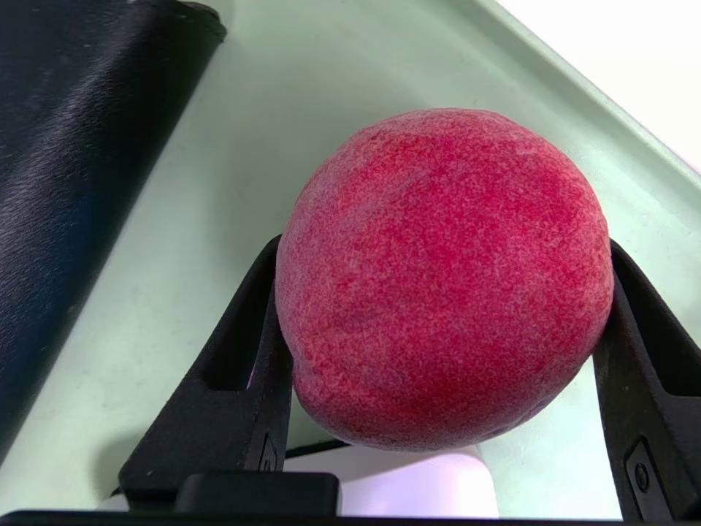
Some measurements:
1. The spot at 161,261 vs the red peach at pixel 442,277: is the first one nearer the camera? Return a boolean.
False
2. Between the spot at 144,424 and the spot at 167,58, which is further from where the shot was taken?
The spot at 144,424.
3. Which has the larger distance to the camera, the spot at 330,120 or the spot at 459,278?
The spot at 330,120.
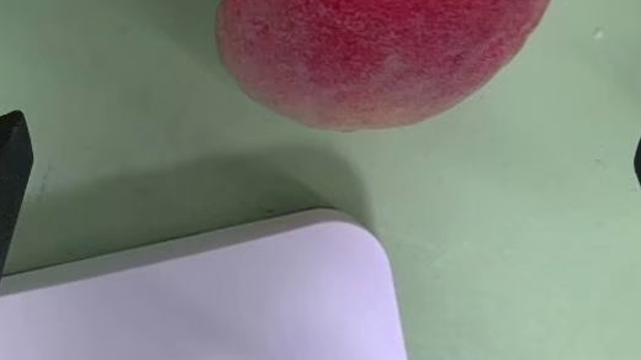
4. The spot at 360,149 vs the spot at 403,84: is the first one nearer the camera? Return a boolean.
False
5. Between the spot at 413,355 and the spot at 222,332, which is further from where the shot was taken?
The spot at 413,355.
